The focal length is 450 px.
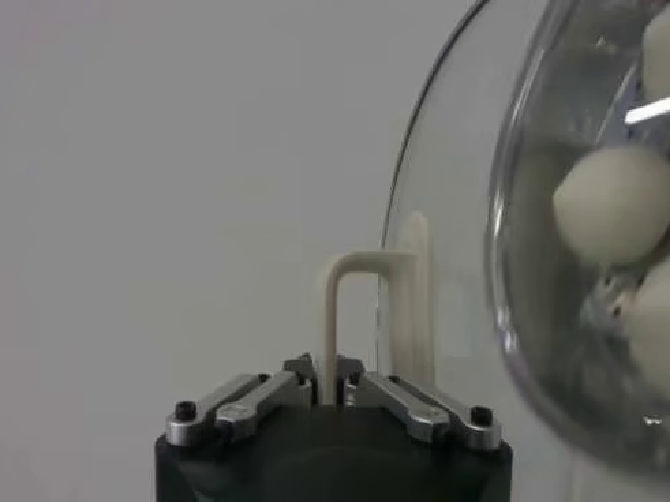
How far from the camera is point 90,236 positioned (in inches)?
20.32

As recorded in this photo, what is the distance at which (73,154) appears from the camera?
0.527 metres

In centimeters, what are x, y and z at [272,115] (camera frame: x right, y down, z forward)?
(-7.7, -16.5, 54.8)

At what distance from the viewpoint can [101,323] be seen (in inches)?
19.89

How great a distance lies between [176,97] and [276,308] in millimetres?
285

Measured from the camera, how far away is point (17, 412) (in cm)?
48.7

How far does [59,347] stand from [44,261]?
104 millimetres

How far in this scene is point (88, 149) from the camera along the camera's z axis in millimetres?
529

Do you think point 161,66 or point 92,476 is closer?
point 92,476

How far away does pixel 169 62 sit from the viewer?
0.542m

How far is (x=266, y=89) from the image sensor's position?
55.1 cm

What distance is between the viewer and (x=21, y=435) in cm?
48.5

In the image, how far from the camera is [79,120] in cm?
53.3

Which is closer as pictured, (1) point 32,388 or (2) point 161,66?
(1) point 32,388

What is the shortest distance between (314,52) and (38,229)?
1.313ft

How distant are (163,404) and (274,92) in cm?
39.5

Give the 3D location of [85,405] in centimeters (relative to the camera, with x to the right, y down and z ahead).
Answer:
(-28.8, 17.8, 49.3)

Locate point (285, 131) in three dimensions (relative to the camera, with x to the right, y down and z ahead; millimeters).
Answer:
(-61, -145, 548)

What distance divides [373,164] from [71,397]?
1.471 ft

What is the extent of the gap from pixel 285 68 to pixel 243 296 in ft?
0.931
